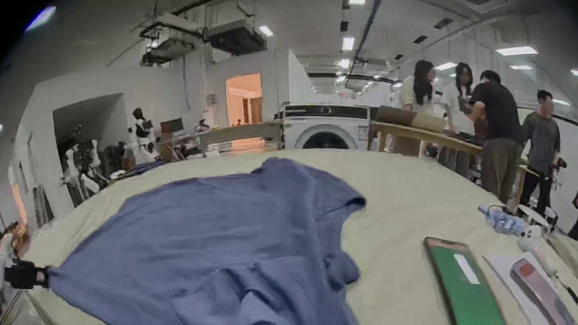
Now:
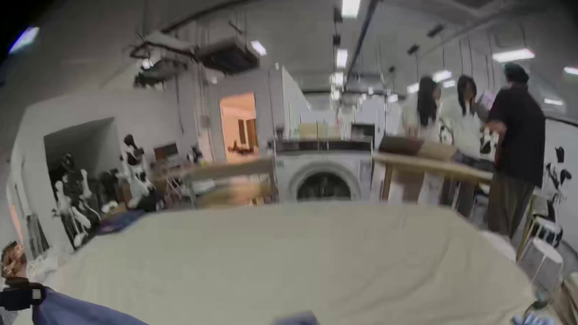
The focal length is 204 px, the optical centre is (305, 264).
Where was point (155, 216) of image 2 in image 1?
[170, 164]
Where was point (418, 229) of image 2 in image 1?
[403, 165]
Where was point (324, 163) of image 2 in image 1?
[328, 126]
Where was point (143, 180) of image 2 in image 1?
[150, 150]
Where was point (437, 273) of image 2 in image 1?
[414, 179]
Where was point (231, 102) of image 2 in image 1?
[236, 82]
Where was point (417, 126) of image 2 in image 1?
[413, 103]
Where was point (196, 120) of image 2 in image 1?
[202, 97]
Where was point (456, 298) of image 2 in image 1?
[429, 189]
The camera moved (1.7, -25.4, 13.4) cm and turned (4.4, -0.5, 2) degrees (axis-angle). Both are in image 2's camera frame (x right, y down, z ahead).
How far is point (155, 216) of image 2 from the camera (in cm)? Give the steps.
Match in image 1: (170, 164)
Lens distortion: too large to triangulate
Depth ≈ 95.7 cm
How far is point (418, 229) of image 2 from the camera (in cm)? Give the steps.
Match in image 1: (403, 165)
Lens distortion: too large to triangulate
Depth ≈ 62.7 cm
